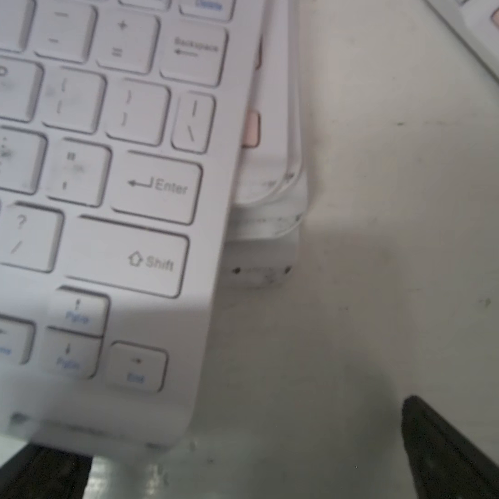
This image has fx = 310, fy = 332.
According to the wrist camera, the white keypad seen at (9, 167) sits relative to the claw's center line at 6.5 centimetres up.
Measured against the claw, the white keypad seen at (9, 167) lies left.
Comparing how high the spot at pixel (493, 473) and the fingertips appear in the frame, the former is lower.
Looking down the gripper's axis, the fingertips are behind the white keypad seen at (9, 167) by 2.3 centimetres.
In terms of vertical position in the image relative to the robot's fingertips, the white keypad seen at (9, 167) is further up.
